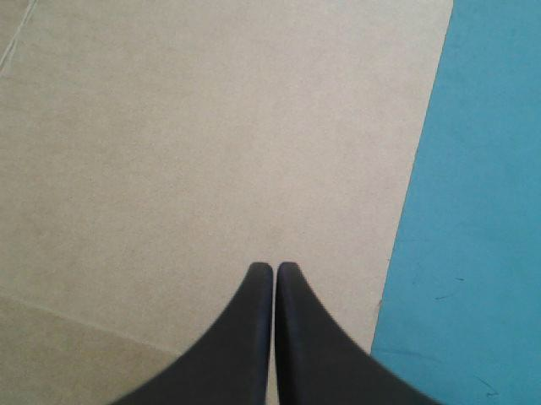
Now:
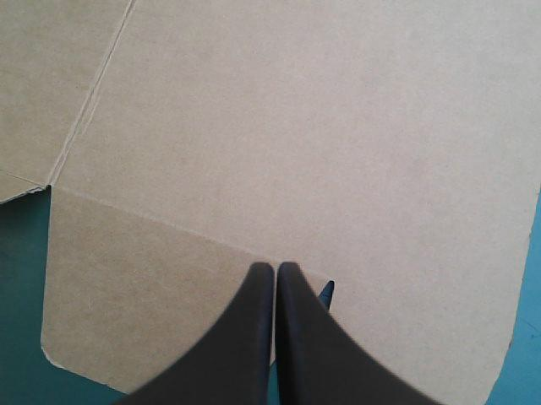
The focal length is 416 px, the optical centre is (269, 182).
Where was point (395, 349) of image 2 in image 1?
out of view
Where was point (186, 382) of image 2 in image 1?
on the gripper
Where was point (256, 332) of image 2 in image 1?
on the gripper
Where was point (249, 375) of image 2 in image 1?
on the gripper
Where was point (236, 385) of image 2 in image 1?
on the gripper
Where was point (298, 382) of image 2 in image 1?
on the gripper
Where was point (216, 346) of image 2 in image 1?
on the gripper
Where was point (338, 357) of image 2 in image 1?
on the gripper
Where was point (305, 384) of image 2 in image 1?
on the gripper
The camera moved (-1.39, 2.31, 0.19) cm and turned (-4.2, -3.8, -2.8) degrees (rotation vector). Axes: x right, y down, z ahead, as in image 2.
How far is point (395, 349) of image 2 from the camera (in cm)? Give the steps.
Match in image 1: out of view, so can't triangulate
Depth by eye ≈ 23.3 cm
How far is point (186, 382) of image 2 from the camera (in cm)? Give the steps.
Match in image 1: it moves with the camera, so can't triangulate
Depth by eye ≈ 6.4 cm
